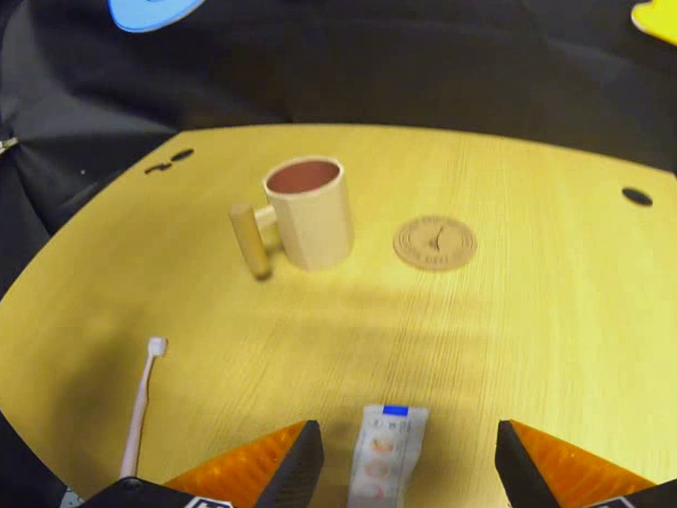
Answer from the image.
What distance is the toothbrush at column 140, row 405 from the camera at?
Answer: 26.1 cm
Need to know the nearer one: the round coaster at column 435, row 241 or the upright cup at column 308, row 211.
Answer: The upright cup
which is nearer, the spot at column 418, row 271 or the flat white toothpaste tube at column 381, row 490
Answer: The flat white toothpaste tube at column 381, row 490
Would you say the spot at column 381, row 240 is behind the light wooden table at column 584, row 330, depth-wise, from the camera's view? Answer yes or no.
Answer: Yes
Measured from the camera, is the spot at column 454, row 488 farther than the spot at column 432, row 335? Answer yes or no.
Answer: No
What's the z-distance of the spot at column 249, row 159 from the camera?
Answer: 61.3 cm
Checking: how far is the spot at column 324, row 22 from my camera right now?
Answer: 45.2 cm
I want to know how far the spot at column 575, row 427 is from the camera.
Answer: 19.0 cm
